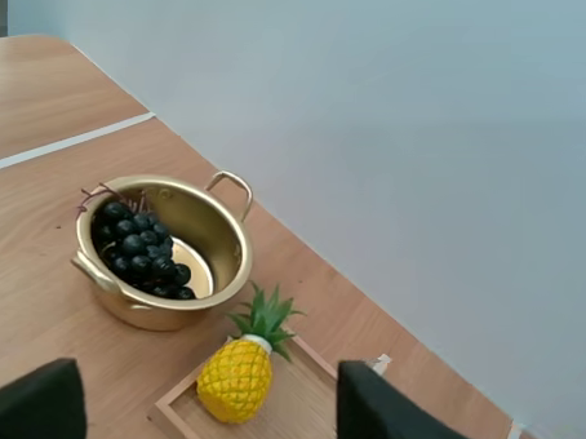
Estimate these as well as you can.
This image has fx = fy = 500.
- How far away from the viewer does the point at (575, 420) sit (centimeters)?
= 54.2
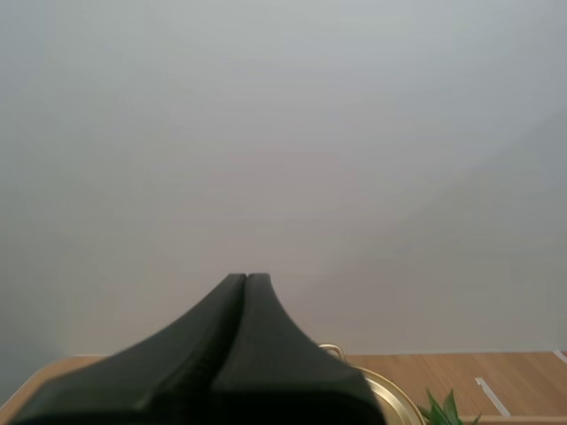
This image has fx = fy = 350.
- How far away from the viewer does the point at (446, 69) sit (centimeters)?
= 45.8
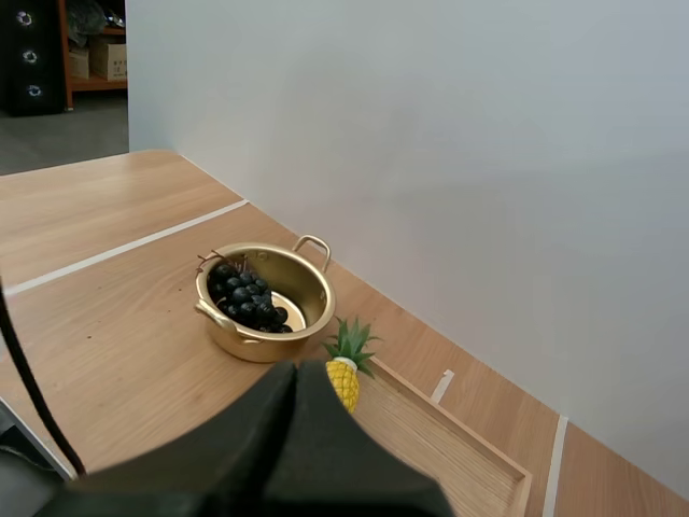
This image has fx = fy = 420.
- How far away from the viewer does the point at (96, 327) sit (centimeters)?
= 45.9
